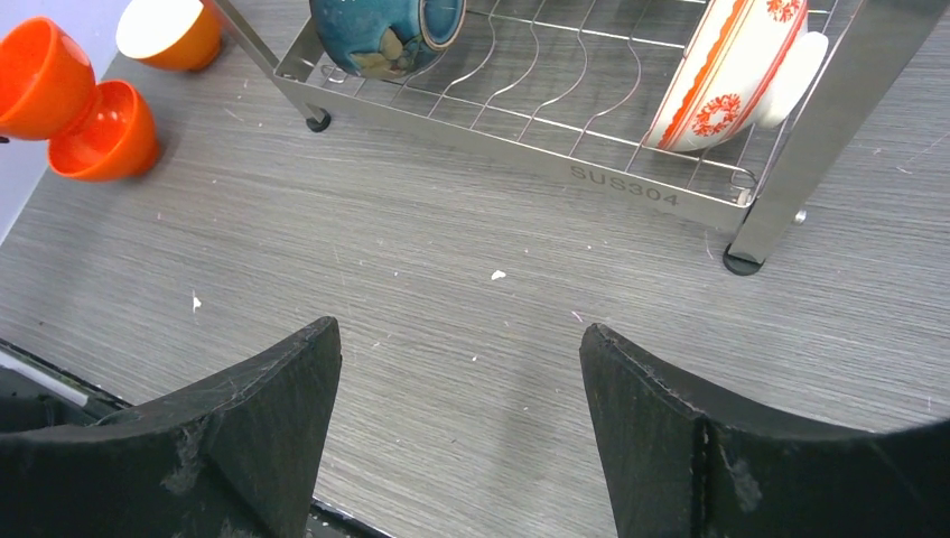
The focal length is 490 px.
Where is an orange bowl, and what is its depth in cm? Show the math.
Location: (106, 151)
Edges: (78, 179), (145, 102)
Size in pixels = √((145 − 78)² + (179 − 102)²) = 102 px
Physical size ≈ 9.7 cm
Depth = focal length × physical size ÷ size in pixels = 490 × 9.7 ÷ 102 = 46.6 cm
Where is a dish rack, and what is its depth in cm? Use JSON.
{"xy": [525, 95], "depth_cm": 39.8}
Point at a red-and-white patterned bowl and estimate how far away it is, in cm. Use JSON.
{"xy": [753, 56], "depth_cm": 22.0}
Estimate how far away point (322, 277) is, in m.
0.401
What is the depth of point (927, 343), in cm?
26.5
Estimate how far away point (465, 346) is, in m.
0.344
